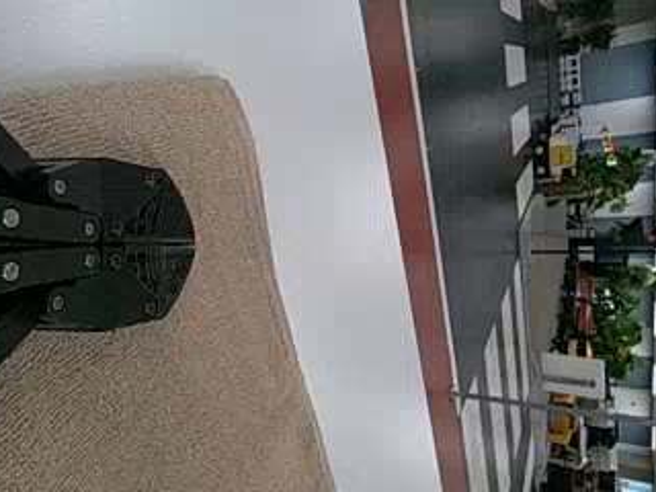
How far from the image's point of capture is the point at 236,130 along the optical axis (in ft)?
0.91

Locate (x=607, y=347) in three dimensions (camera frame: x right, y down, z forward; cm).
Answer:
(599.5, 217.7, 925.7)

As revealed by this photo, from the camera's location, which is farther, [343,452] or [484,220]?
[484,220]

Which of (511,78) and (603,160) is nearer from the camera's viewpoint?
(511,78)

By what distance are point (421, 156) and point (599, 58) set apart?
12.20m

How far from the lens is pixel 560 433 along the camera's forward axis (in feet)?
24.80

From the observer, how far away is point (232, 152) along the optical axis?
0.28 metres

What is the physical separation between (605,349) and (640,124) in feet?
22.01

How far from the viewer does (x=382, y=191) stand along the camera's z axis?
1.434 feet

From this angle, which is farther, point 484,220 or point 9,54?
point 484,220

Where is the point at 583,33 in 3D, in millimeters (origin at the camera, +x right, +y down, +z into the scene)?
(7057, -5876, 11914)

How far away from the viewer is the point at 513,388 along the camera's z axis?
544.8 cm

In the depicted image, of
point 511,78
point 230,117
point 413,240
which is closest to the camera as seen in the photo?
point 230,117

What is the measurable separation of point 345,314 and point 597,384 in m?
7.66

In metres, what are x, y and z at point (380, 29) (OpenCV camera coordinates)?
(0.298, -1.230, 2.498)

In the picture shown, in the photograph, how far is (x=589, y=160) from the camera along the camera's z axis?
324.61 inches

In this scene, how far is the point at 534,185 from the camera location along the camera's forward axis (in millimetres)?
7890

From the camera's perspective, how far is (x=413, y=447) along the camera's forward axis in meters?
0.50

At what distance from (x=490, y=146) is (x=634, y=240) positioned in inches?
101.45

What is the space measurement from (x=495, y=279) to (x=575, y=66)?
10.60 metres

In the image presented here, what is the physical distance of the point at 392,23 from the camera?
263.8cm

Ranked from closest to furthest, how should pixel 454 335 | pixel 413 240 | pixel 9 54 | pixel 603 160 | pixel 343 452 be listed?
pixel 9 54
pixel 343 452
pixel 413 240
pixel 454 335
pixel 603 160

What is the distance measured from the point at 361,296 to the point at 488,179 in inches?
184.36
